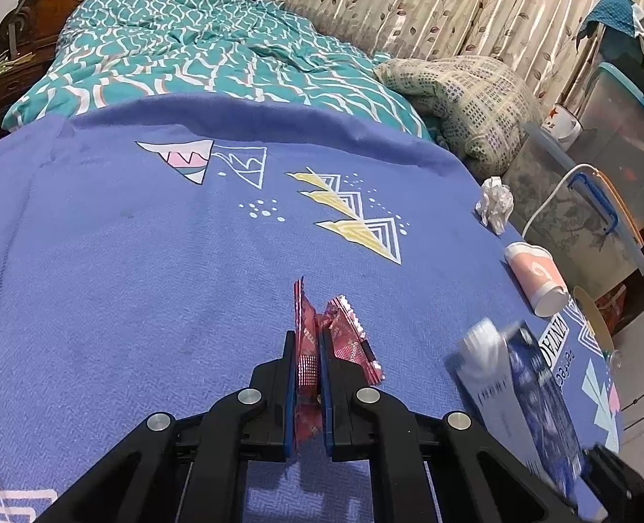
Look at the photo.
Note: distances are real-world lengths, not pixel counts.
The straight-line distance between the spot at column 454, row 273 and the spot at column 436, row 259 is 2.3cm.
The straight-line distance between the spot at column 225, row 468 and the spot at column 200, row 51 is 90.3cm.
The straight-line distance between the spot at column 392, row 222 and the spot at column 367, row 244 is 6.1cm.
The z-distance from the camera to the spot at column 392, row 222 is 28.7cm.
